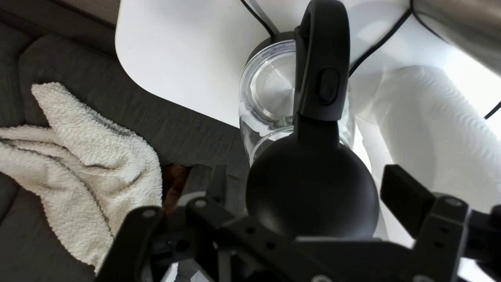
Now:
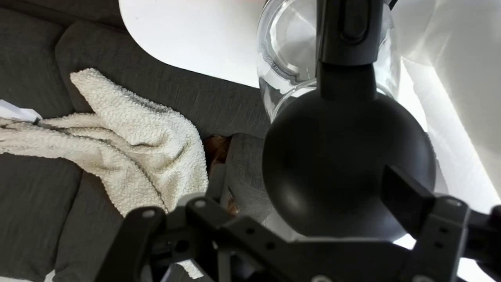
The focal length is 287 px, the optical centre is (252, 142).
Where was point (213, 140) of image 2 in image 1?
[172, 169]
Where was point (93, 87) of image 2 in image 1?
[55, 101]
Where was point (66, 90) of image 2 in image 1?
[22, 100]
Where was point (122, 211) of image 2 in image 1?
[60, 236]
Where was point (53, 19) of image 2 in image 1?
[22, 28]
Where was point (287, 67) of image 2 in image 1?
[264, 113]
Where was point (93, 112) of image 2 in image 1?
[48, 127]
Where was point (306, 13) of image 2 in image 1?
[283, 71]
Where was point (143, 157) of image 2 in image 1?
[94, 179]
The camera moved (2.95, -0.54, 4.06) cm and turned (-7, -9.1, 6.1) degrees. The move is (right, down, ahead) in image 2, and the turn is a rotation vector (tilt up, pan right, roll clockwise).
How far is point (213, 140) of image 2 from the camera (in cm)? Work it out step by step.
Match in image 1: (172, 169)
Lens distortion: small
Corrected for the turn = (172, 169) rotated by (7, 9.1, -6.1) degrees = (221, 139)
Shift in x = 221 − 213 = 8 px, too small to triangulate
Depth by eye ≈ 121.0 cm
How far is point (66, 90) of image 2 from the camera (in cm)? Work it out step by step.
Match in image 1: (22, 100)
Lens distortion: small
Corrected for the turn = (22, 100) rotated by (7, 9.1, -6.1) degrees = (81, 90)
Shift in x = 81 − 66 = 15 px
Pixels from centre = 81 − 252 = -171 px
Depth = (focal length × move right − pixels from centre × move ahead) / shift = (287 × 2.95 − (-171) × 4.06) / 15 = (846.65 − (-694.26)) / 15 = 1540.91 / 15 = 102.7 cm
